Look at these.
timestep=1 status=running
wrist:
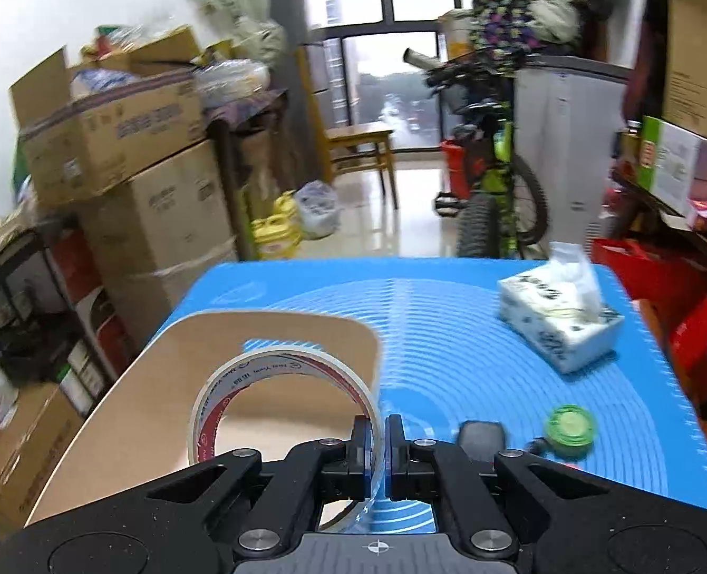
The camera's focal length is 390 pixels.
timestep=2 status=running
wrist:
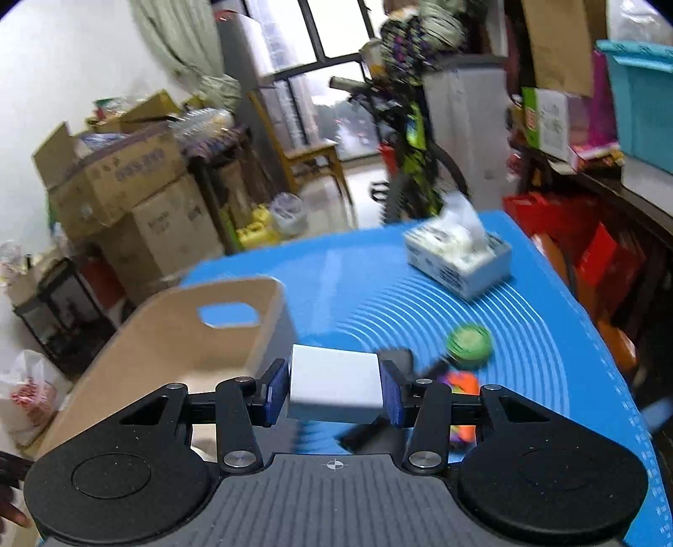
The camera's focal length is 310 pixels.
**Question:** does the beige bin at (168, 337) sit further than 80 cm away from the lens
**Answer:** nope

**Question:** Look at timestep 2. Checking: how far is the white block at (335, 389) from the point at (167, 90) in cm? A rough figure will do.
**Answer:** 209 cm

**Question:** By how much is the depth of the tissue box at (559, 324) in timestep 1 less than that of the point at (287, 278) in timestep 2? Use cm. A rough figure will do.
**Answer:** 17 cm

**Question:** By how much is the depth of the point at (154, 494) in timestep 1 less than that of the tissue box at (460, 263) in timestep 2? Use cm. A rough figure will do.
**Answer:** 29 cm

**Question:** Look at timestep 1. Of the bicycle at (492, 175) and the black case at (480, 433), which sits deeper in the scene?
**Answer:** the bicycle

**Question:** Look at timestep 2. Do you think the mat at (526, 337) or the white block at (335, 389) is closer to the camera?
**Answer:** the white block

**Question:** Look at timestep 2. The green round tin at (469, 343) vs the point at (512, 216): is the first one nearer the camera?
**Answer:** yep

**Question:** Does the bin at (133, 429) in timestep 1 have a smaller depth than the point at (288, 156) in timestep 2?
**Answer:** yep

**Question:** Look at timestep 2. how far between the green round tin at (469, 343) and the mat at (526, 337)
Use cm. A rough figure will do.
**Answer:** 7 cm

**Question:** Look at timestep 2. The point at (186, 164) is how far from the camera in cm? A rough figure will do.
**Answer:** 106 cm

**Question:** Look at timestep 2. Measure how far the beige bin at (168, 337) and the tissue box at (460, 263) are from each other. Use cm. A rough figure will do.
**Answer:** 37 cm

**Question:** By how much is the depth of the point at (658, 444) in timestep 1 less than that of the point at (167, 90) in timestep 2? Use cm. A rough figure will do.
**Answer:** 114 cm

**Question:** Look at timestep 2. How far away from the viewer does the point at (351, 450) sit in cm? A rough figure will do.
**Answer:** 23 cm

